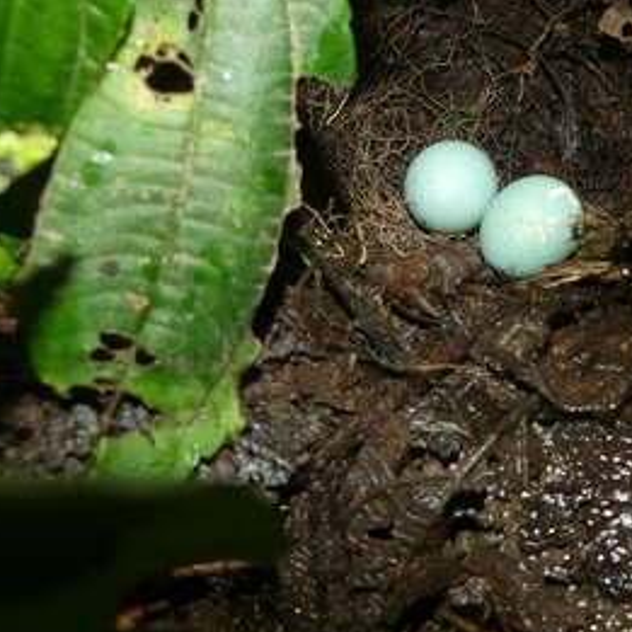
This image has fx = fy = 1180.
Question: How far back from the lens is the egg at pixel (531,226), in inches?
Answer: 13

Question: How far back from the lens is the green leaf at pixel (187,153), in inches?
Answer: 10

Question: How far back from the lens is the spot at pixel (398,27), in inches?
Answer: 15

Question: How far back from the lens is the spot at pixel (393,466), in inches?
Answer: 11

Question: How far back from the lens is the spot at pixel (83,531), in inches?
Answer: 7

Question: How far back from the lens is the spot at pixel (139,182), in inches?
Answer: 10

